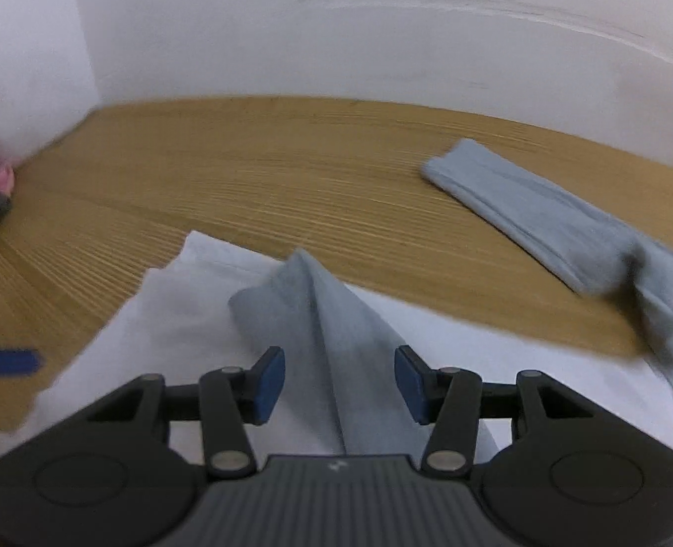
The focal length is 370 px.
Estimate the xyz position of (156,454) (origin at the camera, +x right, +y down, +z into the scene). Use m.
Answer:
(-0.033, 0.033, 0.056)

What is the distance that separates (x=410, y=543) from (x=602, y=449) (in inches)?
1.72

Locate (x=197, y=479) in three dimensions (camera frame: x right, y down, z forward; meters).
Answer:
(-0.024, 0.035, 0.053)

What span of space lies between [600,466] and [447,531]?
3.3 centimetres

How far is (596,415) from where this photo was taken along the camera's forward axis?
0.066 meters

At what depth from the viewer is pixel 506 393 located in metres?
0.088

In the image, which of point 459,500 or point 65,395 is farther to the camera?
point 65,395

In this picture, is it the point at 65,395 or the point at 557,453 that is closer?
the point at 557,453

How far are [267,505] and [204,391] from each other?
0.150 ft

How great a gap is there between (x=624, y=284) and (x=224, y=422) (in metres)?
0.330

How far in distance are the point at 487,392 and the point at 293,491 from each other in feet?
0.202

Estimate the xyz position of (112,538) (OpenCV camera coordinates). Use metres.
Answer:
(-0.033, 0.038, 0.036)

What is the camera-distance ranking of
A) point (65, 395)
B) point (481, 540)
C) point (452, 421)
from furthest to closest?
point (65, 395) → point (452, 421) → point (481, 540)

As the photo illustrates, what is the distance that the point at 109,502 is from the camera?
0.140 feet

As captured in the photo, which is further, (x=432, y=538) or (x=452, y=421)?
(x=452, y=421)

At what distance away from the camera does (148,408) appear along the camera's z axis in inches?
2.96

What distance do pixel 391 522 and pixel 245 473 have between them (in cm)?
2.7

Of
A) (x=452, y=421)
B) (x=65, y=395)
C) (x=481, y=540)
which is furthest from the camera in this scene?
(x=65, y=395)

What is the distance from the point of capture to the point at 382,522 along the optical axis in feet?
0.144

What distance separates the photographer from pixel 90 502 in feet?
0.136

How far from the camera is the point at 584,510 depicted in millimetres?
39

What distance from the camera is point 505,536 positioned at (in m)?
0.039

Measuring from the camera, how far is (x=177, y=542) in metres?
0.038
